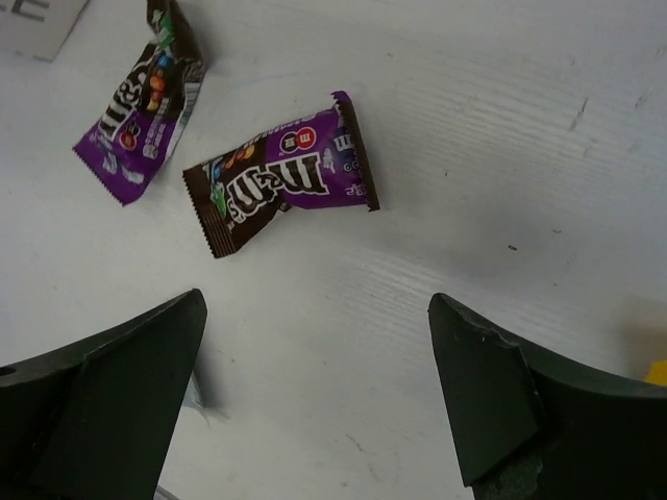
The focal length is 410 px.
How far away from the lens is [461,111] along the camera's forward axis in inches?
8.04

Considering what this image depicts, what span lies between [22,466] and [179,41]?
21.7 cm

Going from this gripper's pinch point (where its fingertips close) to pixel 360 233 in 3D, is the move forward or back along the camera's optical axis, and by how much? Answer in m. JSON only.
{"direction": "forward", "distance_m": 0.088}

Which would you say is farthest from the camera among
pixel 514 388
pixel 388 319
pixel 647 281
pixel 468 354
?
pixel 388 319

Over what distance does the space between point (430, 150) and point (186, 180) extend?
0.152 meters

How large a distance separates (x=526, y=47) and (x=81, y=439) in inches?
8.71

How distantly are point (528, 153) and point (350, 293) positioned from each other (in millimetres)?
122

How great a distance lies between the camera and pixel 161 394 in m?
0.112

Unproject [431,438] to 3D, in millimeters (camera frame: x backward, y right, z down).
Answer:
(-249, 60, 112)

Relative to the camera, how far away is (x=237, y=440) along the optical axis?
309 millimetres

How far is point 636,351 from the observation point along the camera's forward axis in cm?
19.8

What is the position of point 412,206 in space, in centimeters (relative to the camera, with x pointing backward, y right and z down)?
(-22.3, 4.3, -2.7)

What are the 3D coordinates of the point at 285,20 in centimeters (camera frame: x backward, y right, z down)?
(-22.7, -2.7, -13.2)

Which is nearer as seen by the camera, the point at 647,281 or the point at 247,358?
the point at 647,281

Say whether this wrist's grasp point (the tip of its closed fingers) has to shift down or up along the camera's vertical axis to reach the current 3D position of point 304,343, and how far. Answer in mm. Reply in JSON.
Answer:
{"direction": "down", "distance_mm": 41}

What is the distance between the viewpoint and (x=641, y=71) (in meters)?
0.175

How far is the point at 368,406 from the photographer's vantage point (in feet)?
0.855

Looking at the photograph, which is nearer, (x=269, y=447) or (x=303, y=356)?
(x=303, y=356)

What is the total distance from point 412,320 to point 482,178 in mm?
88

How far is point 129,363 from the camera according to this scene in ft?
0.311

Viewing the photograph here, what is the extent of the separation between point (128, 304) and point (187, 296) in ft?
0.721

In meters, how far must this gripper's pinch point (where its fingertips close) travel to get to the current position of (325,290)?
0.104

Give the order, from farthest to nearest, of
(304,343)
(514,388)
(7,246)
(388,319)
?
1. (7,246)
2. (304,343)
3. (388,319)
4. (514,388)

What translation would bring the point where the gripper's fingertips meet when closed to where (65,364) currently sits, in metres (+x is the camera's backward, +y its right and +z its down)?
(0.069, -0.047, 0.005)

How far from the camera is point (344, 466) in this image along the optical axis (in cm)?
27.8

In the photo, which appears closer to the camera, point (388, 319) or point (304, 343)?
point (388, 319)

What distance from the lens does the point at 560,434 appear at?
2.56 inches
